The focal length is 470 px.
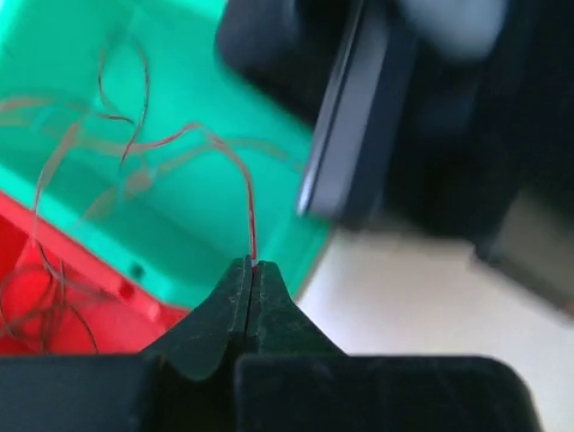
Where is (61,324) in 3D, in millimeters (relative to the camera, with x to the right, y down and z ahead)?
(-141, 68, 287)

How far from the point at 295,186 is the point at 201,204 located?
54mm

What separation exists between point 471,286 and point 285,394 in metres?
0.225

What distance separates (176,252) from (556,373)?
0.192m

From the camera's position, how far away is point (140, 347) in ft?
0.902

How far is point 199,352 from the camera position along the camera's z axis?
7.7cm

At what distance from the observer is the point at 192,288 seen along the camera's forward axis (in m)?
0.198

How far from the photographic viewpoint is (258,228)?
25.9 centimetres

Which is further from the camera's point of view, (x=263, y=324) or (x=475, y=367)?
(x=263, y=324)

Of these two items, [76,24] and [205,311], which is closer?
[205,311]

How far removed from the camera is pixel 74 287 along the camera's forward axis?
0.285m

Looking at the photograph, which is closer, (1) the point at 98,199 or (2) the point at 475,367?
(2) the point at 475,367

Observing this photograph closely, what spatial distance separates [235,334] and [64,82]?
22.4cm

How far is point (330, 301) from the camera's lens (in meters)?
0.253

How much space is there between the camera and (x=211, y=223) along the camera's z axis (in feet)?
0.862

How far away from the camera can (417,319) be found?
243 mm

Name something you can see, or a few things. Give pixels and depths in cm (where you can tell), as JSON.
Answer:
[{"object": "green bin", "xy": [187, 222], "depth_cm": 26.5}, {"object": "thin red cable", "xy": [251, 210]}]

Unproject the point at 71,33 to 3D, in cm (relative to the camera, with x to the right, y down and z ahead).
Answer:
(-11.3, -9.6, 24.1)
